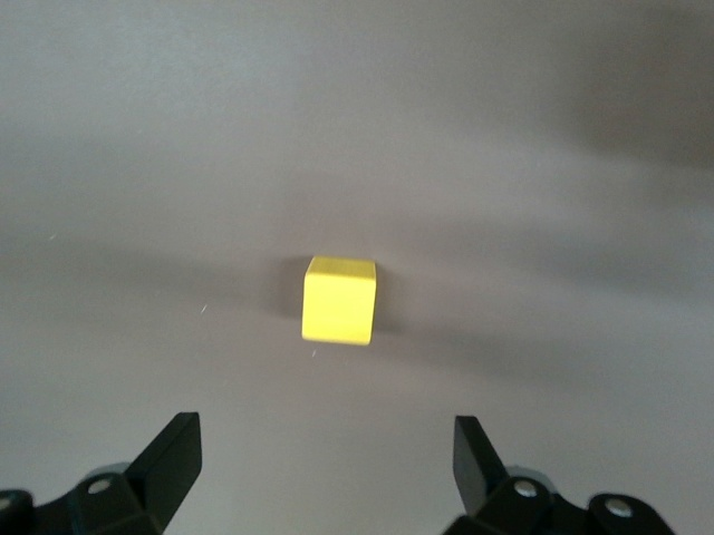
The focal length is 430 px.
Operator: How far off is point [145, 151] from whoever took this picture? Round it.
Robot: roughly 32 cm
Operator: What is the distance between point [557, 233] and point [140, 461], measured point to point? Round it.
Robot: roughly 32 cm
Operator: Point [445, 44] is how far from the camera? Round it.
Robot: roughly 30 cm
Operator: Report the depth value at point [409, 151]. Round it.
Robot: roughly 32 cm
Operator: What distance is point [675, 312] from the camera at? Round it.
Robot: roughly 35 cm
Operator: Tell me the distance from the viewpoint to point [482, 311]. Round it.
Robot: roughly 36 cm
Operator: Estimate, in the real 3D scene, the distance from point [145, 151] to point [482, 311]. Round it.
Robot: roughly 29 cm
